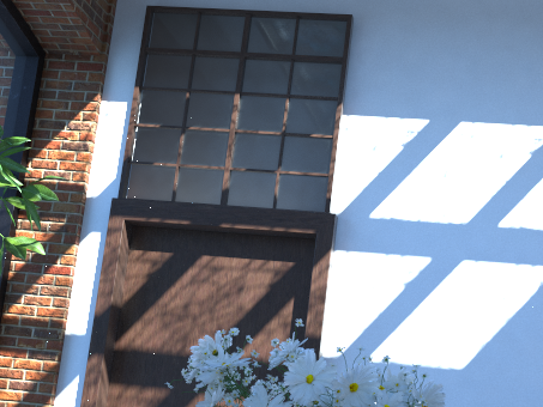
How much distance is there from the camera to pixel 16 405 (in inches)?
257

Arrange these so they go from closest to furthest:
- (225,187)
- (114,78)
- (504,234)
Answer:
(504,234) → (225,187) → (114,78)

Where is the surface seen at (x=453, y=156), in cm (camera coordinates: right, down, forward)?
(109, -29, 635)

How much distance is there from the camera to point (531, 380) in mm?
5898

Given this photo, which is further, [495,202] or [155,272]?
[155,272]

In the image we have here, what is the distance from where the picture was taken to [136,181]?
6721 mm

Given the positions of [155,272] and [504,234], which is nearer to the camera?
[504,234]

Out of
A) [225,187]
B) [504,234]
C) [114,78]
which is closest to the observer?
[504,234]

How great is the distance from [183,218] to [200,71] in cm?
96

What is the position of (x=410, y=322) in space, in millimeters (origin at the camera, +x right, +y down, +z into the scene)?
(811, 696, 6146)

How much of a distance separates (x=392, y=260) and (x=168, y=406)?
5.28 ft

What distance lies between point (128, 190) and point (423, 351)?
208cm

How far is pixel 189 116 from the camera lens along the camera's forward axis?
6.75 metres

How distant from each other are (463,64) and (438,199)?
865mm

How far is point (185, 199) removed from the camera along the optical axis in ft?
21.7

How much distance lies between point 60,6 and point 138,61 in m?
0.58

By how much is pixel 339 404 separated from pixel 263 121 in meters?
5.59

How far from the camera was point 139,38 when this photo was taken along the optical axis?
276 inches

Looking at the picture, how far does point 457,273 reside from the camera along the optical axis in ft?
20.2

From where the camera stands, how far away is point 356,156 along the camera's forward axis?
649cm

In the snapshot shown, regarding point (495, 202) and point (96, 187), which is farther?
point (96, 187)

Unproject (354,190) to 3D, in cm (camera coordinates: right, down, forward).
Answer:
(50, -8, 643)

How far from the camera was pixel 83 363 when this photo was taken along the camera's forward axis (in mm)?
6547
